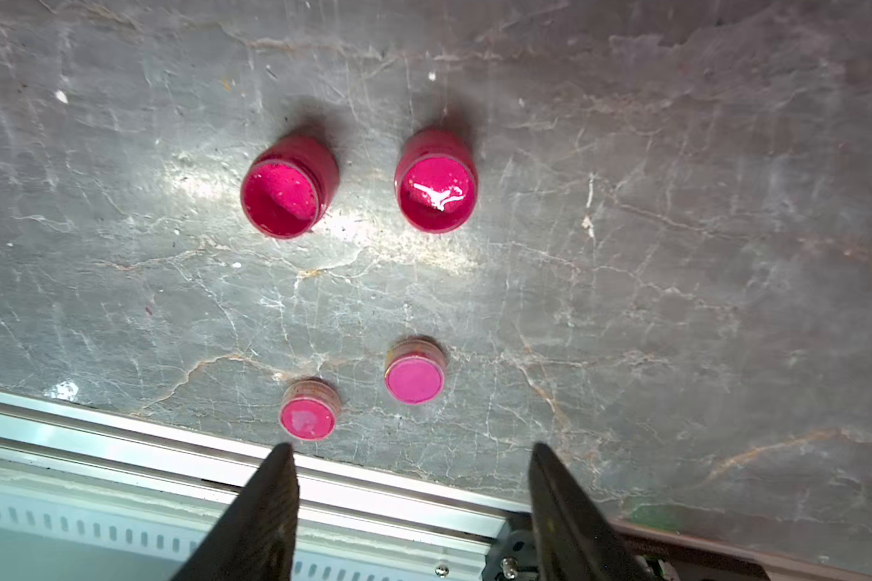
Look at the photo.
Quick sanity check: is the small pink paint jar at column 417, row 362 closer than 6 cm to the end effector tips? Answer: no
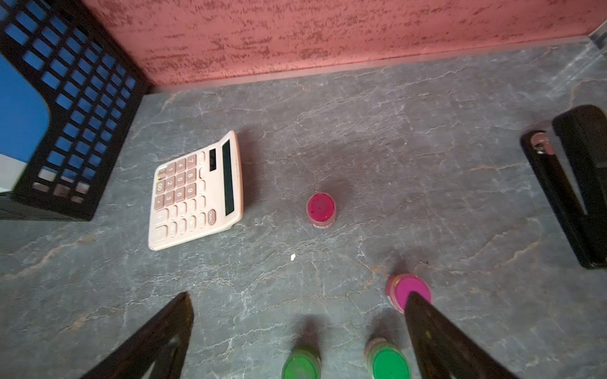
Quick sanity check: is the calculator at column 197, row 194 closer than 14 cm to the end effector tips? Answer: no
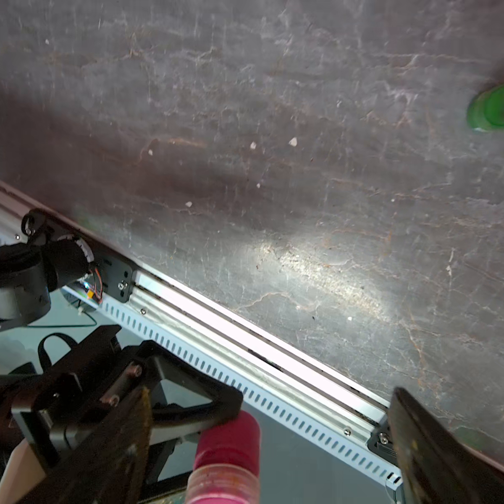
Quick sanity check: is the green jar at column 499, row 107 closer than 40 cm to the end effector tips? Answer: yes
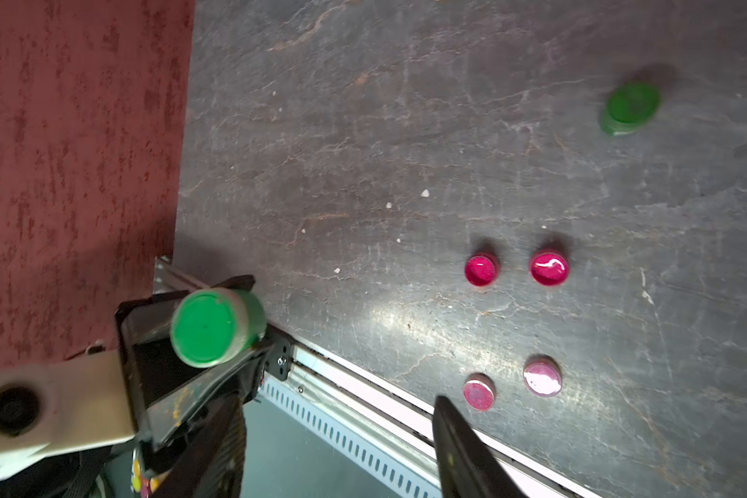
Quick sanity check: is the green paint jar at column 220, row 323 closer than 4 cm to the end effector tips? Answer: no
